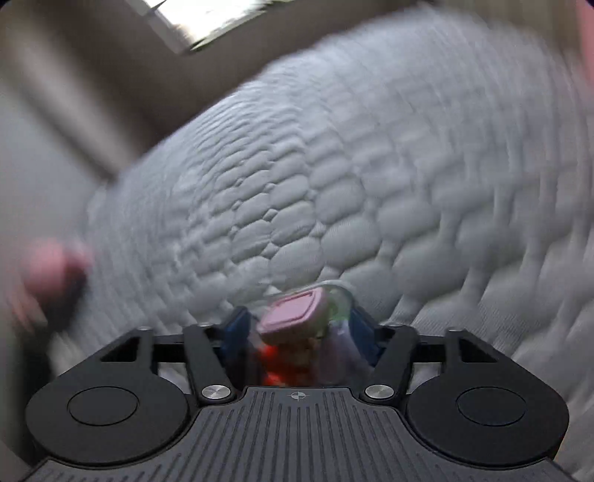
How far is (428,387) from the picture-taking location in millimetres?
57

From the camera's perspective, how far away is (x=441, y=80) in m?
0.424

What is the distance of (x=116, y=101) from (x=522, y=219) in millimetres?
2173

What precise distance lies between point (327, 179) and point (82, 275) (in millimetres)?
800

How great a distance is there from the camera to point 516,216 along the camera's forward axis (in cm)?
22.3

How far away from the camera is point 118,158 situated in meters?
1.395

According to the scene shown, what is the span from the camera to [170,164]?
893 mm

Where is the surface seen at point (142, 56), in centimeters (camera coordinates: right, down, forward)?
(-108.9, -132.2, 137.5)

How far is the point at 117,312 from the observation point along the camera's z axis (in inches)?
19.52

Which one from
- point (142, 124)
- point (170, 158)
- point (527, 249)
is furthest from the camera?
point (142, 124)

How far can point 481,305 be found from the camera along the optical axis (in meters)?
0.201

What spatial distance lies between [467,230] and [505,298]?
84mm

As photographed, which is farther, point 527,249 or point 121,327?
point 121,327

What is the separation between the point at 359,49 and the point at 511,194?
2.515 ft

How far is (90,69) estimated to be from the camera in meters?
1.214

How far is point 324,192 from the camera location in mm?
390

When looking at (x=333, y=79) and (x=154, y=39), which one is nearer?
(x=333, y=79)

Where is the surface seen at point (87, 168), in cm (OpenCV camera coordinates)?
(-123.0, -45.3, 123.3)

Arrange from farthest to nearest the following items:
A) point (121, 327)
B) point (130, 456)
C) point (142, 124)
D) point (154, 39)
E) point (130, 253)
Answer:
1. point (142, 124)
2. point (154, 39)
3. point (130, 253)
4. point (121, 327)
5. point (130, 456)

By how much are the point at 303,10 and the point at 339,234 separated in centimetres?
179.0

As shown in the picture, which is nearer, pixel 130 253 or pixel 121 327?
pixel 121 327

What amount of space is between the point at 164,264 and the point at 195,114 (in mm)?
1694

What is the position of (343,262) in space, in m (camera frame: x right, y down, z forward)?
(0.050, 0.019, 0.305)
